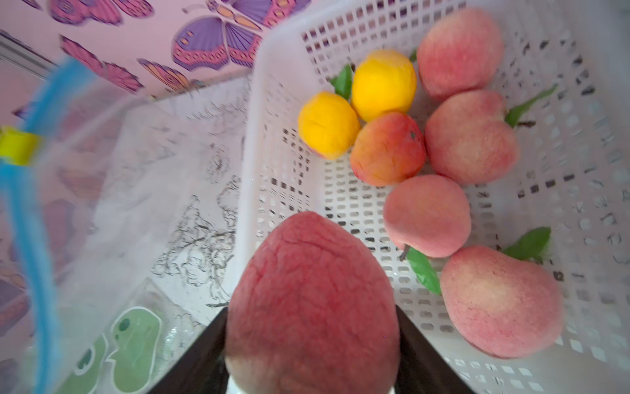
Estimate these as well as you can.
Aligning the TCP with the white basket located at (565, 189) requires a shift to the right.
The gap between the jaw tips and the peach located at (388, 156) is about 15.2 cm.
Relative to where the jaws point in the wrist view, the white basket located at (565, 189) is 1.7 cm up.
